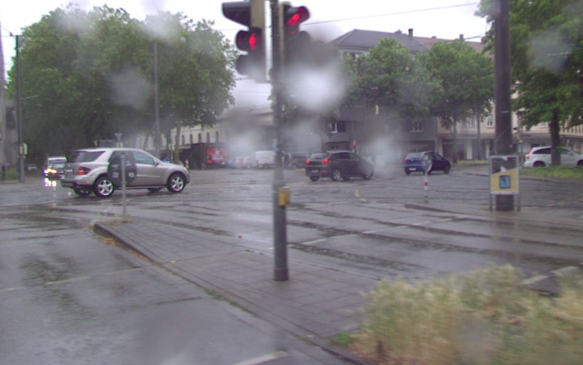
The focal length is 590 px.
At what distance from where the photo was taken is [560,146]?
32.4 meters

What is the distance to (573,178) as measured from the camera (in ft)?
91.9

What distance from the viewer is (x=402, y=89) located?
6513cm

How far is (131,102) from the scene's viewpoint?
76.9m

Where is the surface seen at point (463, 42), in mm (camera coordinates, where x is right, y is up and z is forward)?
(21691, 17100, 71909)

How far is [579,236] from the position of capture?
9.39 m

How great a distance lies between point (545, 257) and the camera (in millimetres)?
7923

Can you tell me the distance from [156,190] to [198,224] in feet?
33.4

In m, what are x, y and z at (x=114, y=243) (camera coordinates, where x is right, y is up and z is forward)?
(-2.96, -0.98, 10.26)

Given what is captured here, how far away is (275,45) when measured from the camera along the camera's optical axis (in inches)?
269

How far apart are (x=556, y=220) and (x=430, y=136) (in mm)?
67537

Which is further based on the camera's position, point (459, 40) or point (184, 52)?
point (459, 40)

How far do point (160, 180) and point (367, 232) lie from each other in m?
14.0

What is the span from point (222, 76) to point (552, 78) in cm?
4603

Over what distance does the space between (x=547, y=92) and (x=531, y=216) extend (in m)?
22.3

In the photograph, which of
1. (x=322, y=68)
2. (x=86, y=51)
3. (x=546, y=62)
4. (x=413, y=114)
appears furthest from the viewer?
(x=86, y=51)

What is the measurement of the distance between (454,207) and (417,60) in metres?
60.8

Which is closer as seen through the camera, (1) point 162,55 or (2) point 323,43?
(2) point 323,43

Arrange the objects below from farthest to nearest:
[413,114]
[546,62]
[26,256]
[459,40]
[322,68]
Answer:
[459,40], [413,114], [322,68], [546,62], [26,256]

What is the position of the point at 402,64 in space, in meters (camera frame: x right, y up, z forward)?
(12.54, 12.85, 64.62)

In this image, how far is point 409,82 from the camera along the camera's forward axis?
211 ft

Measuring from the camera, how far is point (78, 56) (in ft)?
249

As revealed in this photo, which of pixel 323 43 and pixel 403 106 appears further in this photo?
pixel 403 106
